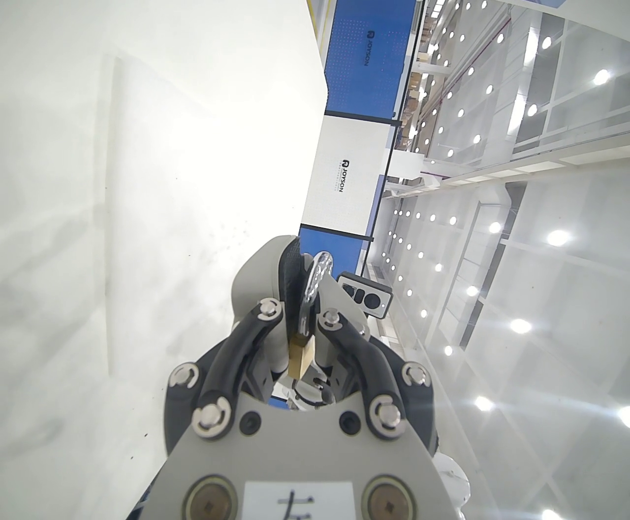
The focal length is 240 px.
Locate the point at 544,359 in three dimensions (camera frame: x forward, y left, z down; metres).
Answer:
(2.971, -3.264, 1.352)

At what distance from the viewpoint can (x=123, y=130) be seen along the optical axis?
12.4 centimetres

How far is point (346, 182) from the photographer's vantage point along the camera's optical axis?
2588mm

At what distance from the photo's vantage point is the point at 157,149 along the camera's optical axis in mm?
150

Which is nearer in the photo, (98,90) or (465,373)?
(98,90)

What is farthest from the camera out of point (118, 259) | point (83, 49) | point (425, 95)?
point (425, 95)

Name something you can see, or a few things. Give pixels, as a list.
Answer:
- lock [300,357]

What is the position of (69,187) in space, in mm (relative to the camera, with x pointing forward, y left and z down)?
(106, 114, -35)

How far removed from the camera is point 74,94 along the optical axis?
0.10m

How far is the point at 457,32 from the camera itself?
16.337ft

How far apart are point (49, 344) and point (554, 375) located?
456.6 cm

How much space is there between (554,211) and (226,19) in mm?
4875

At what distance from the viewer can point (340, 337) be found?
0.08 metres

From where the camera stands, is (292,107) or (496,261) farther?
(496,261)

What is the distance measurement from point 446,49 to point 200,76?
7963mm

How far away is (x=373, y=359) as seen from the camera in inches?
2.91

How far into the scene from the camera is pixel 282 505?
0.149ft

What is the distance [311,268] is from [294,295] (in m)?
0.02
